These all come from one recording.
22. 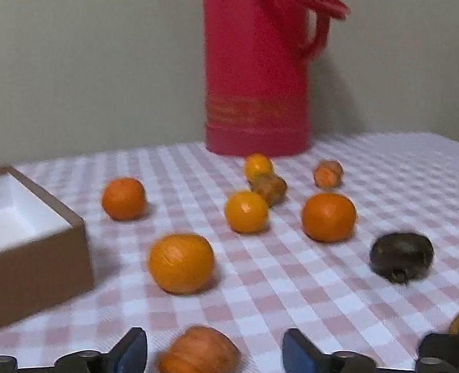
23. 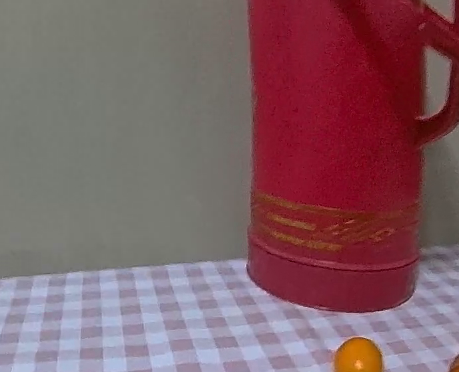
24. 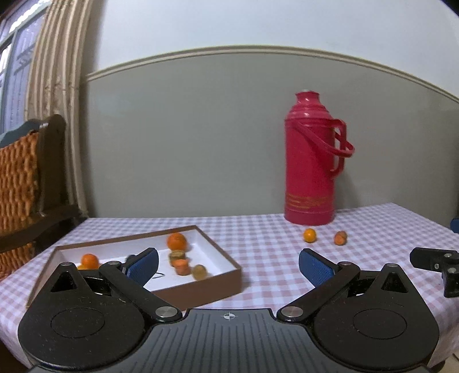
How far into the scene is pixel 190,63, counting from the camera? 0.599 metres
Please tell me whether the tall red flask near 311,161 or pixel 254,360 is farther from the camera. the tall red flask near 311,161
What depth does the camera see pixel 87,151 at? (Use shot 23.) 0.449 metres
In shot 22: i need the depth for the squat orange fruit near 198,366 0.141 metres
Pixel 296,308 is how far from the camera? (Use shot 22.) 0.208 metres
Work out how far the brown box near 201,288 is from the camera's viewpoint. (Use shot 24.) 0.270 metres
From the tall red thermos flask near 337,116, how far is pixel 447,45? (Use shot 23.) 0.098 metres
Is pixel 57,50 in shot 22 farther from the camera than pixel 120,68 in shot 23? yes
